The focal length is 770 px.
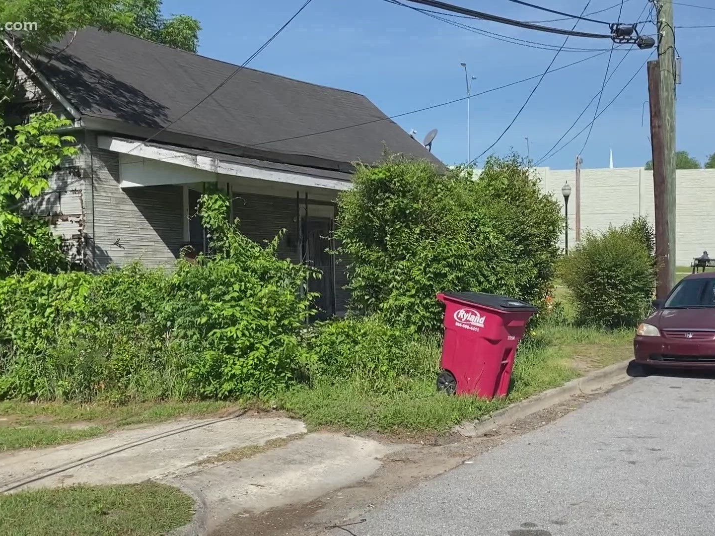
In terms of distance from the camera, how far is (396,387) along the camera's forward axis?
8403 mm

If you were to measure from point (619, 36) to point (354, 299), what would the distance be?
8499 millimetres

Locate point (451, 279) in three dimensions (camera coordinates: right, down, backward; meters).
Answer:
(1.18, 0.15, -9.59)

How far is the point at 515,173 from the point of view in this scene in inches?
522

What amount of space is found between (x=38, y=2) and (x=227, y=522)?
8.15 meters

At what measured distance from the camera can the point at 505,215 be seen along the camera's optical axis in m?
11.8

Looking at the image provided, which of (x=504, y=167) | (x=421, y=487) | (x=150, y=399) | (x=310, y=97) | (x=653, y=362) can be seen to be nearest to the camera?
(x=421, y=487)

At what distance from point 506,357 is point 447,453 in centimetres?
172

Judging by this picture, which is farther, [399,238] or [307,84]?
[307,84]

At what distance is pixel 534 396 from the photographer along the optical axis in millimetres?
8656

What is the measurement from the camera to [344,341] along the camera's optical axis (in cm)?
895

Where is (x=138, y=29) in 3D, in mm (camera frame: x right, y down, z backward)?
(-6517, -7138, -23277)

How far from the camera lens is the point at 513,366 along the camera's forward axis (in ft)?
28.4

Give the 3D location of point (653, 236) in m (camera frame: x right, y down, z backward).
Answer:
(7.96, -0.83, -20.30)

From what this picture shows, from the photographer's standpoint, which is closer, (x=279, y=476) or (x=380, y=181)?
(x=279, y=476)

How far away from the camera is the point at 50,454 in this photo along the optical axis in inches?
263

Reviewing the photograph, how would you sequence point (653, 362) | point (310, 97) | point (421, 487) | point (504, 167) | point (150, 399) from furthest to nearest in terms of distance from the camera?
1. point (310, 97)
2. point (504, 167)
3. point (653, 362)
4. point (150, 399)
5. point (421, 487)

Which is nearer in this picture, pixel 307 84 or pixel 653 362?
pixel 653 362

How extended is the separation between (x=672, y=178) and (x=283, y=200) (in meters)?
7.40

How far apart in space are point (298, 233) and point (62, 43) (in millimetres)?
5203

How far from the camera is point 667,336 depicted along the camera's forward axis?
10.2 m

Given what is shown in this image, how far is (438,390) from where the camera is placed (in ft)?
27.0

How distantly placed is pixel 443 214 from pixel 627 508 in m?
5.51
